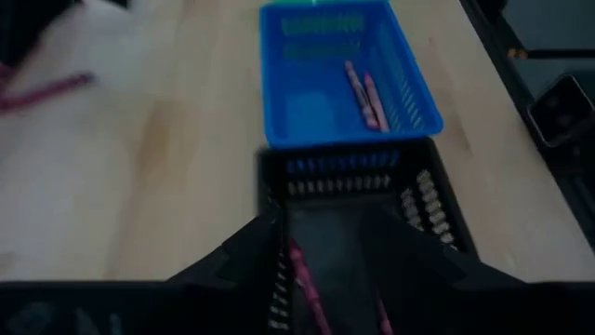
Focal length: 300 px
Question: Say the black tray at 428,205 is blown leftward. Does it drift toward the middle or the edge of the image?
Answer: the middle

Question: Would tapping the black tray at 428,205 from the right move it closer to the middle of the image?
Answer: yes

